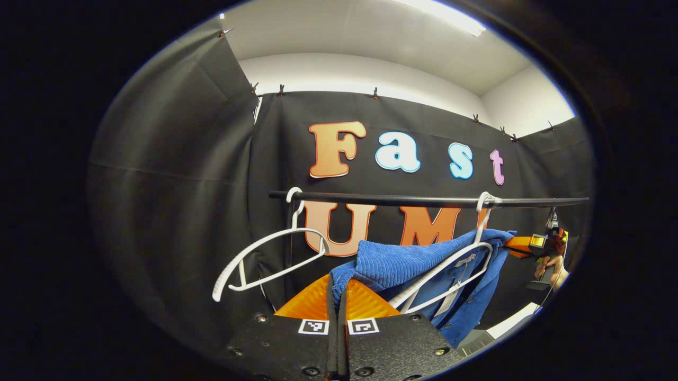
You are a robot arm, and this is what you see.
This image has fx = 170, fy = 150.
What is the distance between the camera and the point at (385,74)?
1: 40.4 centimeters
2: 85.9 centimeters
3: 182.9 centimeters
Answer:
2
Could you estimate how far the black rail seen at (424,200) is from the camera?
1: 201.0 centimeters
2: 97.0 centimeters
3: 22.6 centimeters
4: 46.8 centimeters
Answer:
3
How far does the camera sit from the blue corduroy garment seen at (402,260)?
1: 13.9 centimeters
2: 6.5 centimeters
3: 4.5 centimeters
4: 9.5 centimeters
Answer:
1
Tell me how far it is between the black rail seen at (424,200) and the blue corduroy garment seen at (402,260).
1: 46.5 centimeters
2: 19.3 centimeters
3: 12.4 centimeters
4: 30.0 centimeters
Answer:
3
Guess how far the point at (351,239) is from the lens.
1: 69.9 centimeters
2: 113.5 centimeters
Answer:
1
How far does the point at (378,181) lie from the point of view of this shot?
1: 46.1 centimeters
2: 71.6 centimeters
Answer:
2
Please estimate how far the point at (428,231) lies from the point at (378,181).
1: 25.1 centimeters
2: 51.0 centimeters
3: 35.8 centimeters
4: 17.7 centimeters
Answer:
3
